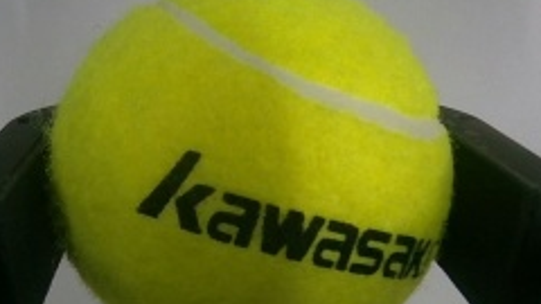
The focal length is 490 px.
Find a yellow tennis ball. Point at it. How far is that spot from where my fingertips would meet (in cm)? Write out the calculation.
Where the fingertips would meet: at (243, 174), depth ≈ 11.2 cm
Yellow tennis ball: at (253, 147), depth ≈ 6.5 cm
Forward = object depth - fingertip depth = 6.5 - 11.2 = -4.7 cm
Right of the fingertips ≈ -0.2 cm
Down from the fingertips ≈ -0.6 cm
Straight-line distance = √(forward² + right² + down²) = √((-4.7)² + (-0.2)² + (-0.6)²) = 4.7 cm
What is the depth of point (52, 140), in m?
0.08
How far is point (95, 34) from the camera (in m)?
0.25
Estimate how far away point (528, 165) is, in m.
0.08
